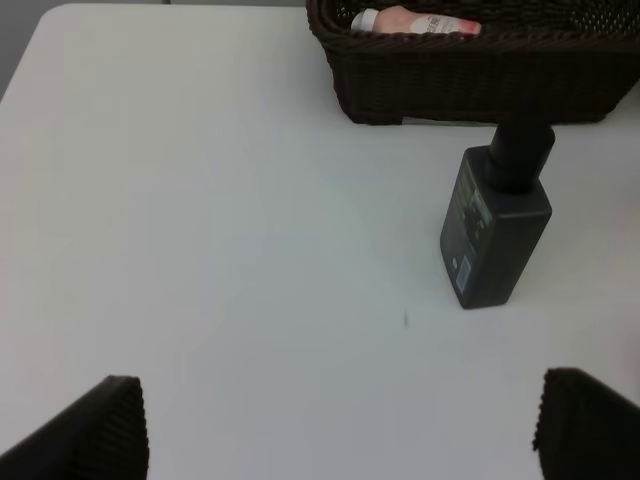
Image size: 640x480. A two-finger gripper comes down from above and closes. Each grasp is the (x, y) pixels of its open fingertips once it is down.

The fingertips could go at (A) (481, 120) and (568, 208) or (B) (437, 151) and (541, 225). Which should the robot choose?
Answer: A

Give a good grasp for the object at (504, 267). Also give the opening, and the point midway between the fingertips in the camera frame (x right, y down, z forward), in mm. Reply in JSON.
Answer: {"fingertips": [[458, 137], [564, 206]], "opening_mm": 77, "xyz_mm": [113, -39, 364]}

